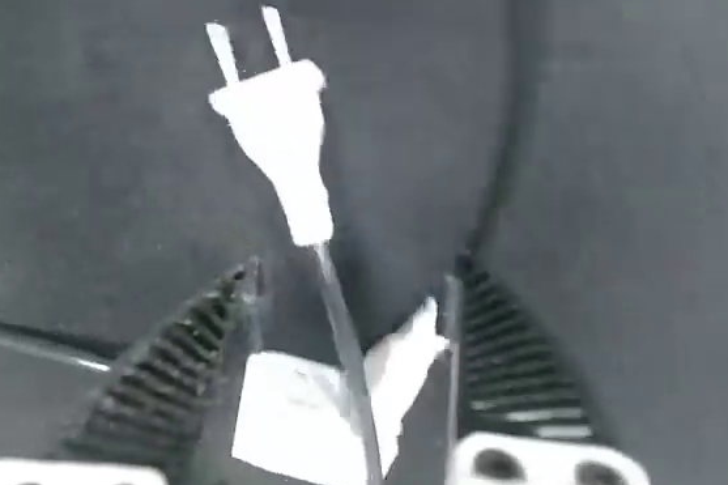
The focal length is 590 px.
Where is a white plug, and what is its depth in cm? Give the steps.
Location: (272, 113)
Edges: (242, 148), (319, 101)
Apparent span = sqrt((319 - 242)**2 + (148 - 101)**2) = 90 px
Actual span ~ 2.2 cm
Distance = focal length * actual span / apparent span = 590 * 2.2 / 90 = 14.4 cm
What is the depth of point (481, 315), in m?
0.108
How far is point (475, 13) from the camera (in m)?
0.134
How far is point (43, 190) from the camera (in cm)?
15.4
